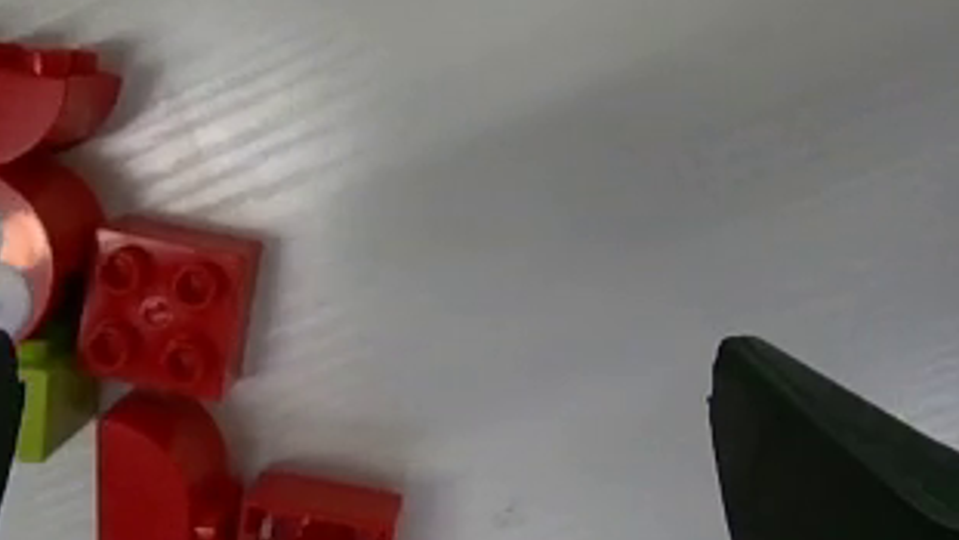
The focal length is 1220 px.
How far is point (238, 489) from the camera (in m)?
0.262
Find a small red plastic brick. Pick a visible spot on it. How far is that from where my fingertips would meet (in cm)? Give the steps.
Where the fingertips would meet: at (359, 363), depth ≈ 14.9 cm
Small red plastic brick: at (164, 325), depth ≈ 24.5 cm
Forward = object depth - fingertip depth = 24.5 - 14.9 = 9.6 cm
Right of the fingertips ≈ -4.3 cm
Down from the fingertips ≈ 0.5 cm
Straight-line distance = √(forward² + right² + down²) = √(9.6² + (-4.3)² + 0.5²) = 10.5 cm
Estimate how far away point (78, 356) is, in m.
0.248
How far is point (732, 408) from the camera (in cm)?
14.2
